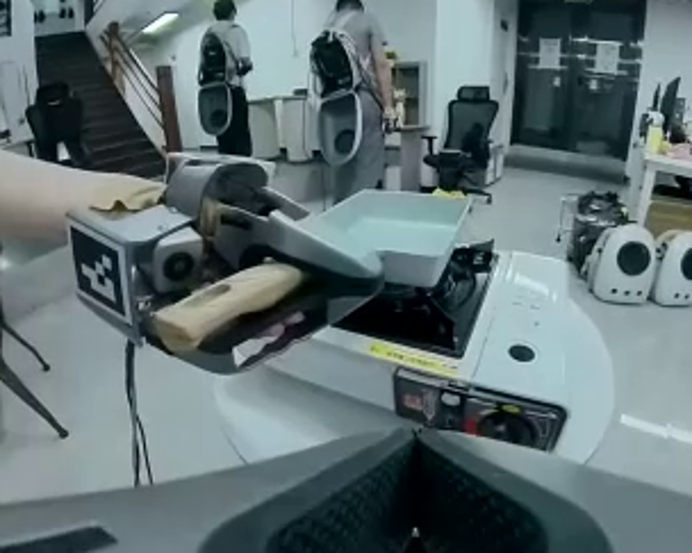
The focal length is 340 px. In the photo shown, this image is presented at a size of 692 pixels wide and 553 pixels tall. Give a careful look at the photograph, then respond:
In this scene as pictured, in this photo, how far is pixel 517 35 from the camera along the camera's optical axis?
12.676 ft

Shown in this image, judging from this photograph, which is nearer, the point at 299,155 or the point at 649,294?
the point at 649,294

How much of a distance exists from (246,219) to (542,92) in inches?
212.63

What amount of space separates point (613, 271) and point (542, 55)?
420.1 centimetres

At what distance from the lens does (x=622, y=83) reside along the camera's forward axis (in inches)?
126.68

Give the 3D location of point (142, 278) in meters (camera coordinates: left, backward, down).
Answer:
(0.101, -0.165, 0.002)

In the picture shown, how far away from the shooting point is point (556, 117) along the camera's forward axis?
4014 millimetres

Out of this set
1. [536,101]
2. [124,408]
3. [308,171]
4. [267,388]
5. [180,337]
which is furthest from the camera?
[536,101]

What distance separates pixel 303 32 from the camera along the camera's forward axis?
3.49m

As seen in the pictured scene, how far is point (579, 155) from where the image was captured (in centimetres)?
400.6

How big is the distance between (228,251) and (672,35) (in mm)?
5489

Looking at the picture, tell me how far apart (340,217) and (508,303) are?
0.23 meters

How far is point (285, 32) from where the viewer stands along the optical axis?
12.000ft

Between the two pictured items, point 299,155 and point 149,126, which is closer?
point 299,155

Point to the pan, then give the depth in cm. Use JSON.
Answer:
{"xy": [388, 219], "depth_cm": 44.9}

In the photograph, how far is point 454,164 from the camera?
282.5cm

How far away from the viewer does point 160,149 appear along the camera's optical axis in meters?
4.30

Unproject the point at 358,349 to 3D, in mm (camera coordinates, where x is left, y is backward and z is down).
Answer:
(-9, -281, 60)
